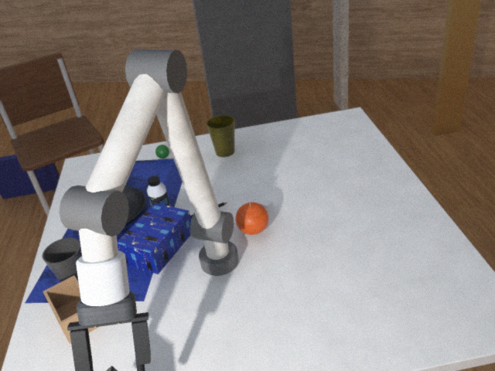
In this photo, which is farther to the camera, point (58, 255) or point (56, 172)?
point (56, 172)

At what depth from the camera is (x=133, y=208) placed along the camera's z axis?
127.8cm

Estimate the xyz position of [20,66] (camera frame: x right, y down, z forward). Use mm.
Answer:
(-1226, -641, 2595)

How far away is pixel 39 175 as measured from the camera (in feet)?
9.919

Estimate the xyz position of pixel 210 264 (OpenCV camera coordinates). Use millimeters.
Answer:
(-79, 170, 1034)

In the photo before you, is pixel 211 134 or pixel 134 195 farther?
pixel 211 134

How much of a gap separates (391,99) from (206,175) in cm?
300.8

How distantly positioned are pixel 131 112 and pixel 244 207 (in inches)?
18.68

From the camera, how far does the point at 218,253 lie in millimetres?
1034

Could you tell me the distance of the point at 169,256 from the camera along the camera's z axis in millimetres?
1103

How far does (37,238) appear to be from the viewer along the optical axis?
2.714m

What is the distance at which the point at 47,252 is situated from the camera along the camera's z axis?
1.057m

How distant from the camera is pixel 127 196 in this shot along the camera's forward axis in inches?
51.39

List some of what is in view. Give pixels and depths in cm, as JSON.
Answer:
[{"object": "bottle", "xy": [157, 192], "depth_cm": 120.9}]

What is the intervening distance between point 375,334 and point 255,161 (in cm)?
66.3

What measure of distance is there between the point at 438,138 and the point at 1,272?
105.80 inches

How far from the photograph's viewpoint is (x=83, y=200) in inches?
26.37

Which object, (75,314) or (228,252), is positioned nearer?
(75,314)
